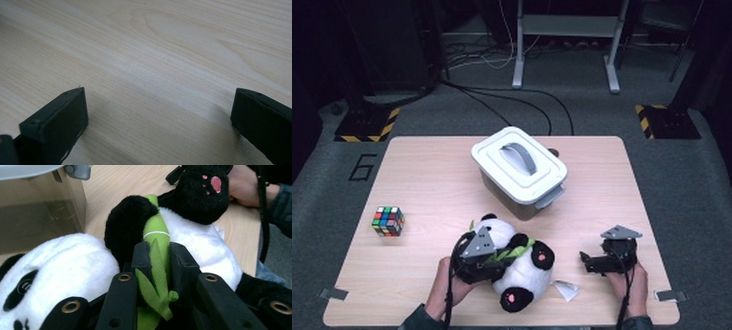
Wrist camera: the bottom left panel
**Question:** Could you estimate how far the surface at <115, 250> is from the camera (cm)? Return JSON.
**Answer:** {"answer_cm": 12.7}

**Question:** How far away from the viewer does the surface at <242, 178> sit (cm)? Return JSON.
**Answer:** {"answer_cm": 26.8}

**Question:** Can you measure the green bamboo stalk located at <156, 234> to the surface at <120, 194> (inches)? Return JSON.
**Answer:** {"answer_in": 9.7}

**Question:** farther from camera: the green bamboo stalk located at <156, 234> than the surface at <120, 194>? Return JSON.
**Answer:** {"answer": false}

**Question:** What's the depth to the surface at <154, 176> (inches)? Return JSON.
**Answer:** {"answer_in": 14.7}

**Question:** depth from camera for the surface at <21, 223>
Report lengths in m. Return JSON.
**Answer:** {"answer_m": 0.187}

